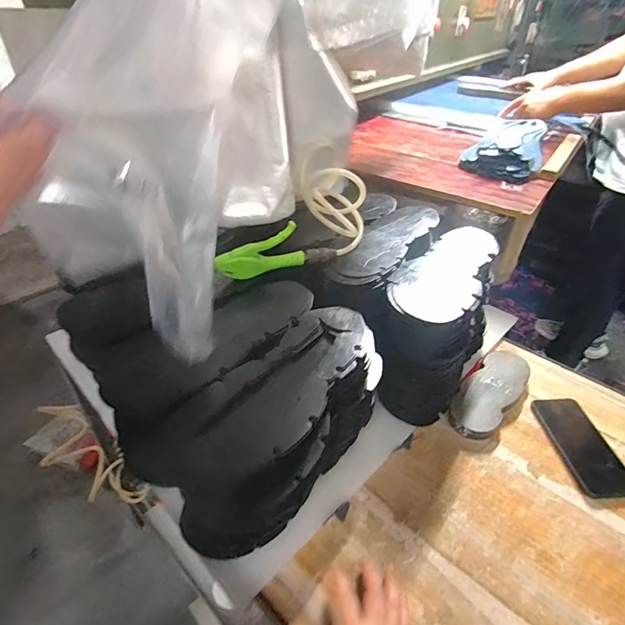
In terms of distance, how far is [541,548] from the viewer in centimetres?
47.8

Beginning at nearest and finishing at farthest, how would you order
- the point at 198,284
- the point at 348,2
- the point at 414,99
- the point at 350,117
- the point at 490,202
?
1. the point at 198,284
2. the point at 348,2
3. the point at 350,117
4. the point at 490,202
5. the point at 414,99

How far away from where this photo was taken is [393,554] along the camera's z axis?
18.42 inches

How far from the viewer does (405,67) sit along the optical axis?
0.900 meters

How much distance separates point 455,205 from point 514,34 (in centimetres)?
184.9

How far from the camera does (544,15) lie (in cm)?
216.4

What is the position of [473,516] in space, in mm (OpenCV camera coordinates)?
(206, 260, 508)

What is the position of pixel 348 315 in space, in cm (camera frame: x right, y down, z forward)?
(4.6, 0.4, 51.2)

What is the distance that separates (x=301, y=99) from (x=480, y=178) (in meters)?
0.479

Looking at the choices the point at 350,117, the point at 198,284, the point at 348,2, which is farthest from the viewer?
the point at 350,117

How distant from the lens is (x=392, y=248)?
638 mm

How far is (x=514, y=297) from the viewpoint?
2.034 meters

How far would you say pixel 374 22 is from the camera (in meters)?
0.453

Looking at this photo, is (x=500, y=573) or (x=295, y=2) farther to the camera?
(x=295, y=2)

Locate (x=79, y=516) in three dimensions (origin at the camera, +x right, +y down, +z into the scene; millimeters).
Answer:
(-676, 592, 1156)

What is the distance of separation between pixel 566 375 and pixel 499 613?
426mm

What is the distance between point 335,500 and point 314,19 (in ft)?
1.932

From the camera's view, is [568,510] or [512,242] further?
[512,242]

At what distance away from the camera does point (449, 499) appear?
524mm

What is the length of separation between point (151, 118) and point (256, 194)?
27.5cm

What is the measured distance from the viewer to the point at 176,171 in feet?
1.154

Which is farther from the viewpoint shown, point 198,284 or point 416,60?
point 416,60

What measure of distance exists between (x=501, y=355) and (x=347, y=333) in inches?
15.41
